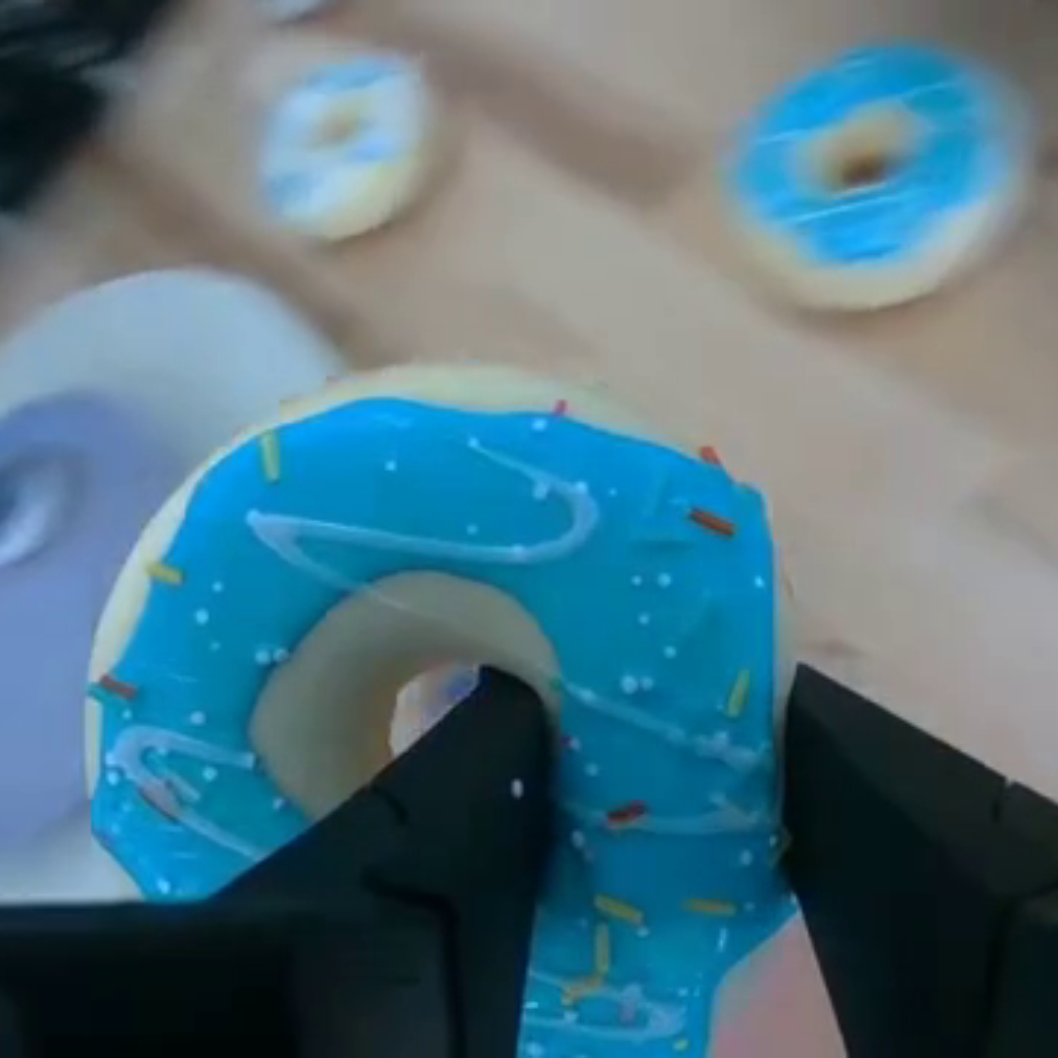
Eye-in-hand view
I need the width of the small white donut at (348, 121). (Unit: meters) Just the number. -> 0.071
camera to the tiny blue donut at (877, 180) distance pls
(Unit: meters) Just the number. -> 0.269
